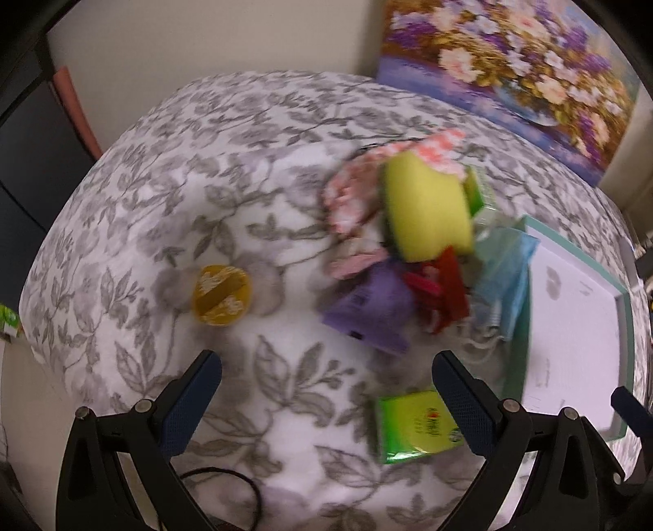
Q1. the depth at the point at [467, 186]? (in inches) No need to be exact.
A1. Approx. 8 inches.

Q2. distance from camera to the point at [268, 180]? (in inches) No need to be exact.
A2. Approx. 10 inches.

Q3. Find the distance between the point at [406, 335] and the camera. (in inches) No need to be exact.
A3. Approx. 7 inches.

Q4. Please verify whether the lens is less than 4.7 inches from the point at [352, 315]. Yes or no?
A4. No.

